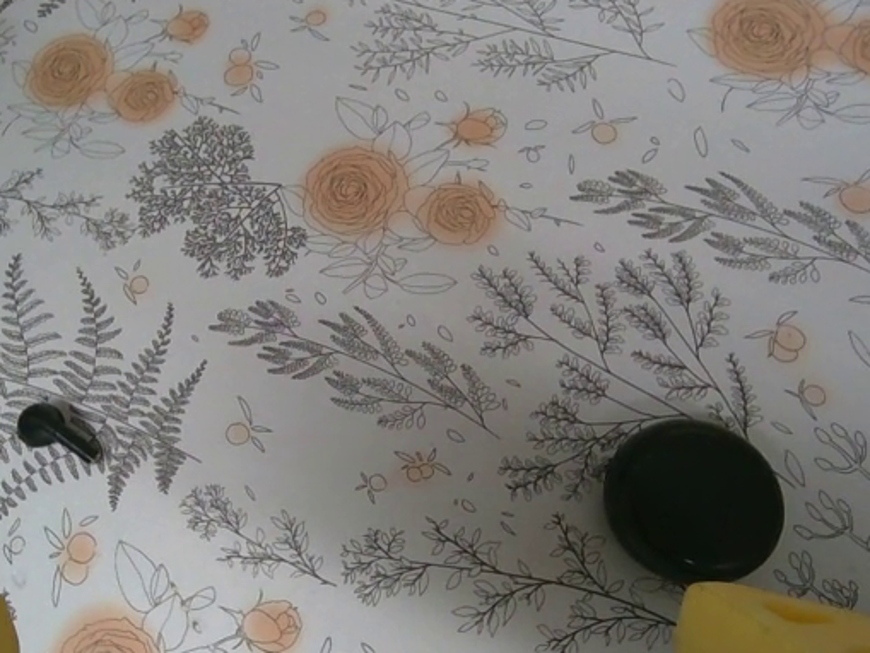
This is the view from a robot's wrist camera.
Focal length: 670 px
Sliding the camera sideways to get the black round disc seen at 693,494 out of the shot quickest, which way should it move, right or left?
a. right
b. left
b
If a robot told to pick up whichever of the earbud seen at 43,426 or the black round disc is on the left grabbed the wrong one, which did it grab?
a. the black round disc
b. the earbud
a
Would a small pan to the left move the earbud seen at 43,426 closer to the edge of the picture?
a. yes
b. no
b
